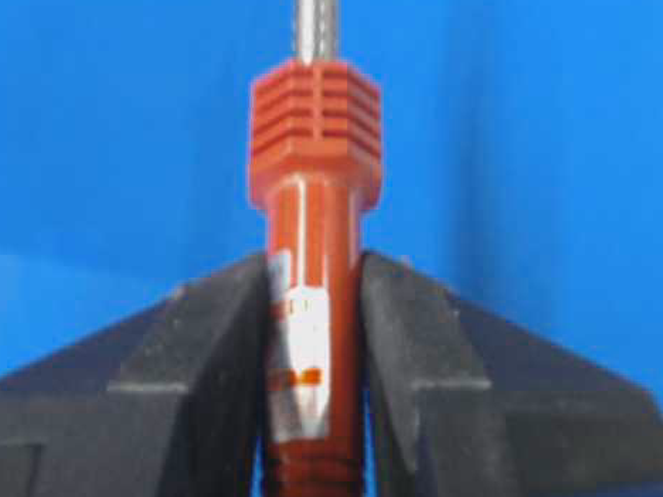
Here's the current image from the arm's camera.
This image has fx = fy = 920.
Question: Depth check: which is nearer the camera, the spot at pixel 354,367 or the spot at pixel 67,75?
Answer: spot at pixel 354,367

Question: Give me the depth of the spot at pixel 428,367. (in cm) Just the number.
Answer: 9.2

Question: Please determine how far apart the spot at pixel 354,367 and the spot at pixel 428,367 are. (in cm) Just the number.
Answer: 5.8

Question: Looking at this photo, what's the depth of the spot at pixel 78,102, in cm? Just the number.
Answer: 24.5

Question: Along the viewing direction, how far away is the spot at pixel 6,492, in cm? Just the number.
Answer: 6.9

Question: What's the camera depth reading for the spot at pixel 614,40, in cm? Just the number.
Answer: 24.6

